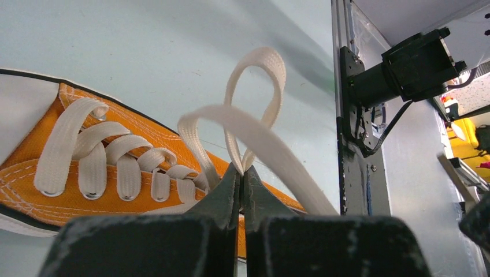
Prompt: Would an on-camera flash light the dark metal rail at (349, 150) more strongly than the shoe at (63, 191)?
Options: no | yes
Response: no

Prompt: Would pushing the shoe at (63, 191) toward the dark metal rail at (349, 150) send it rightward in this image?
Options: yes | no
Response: yes

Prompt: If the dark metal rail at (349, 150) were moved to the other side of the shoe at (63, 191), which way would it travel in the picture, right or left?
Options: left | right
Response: left

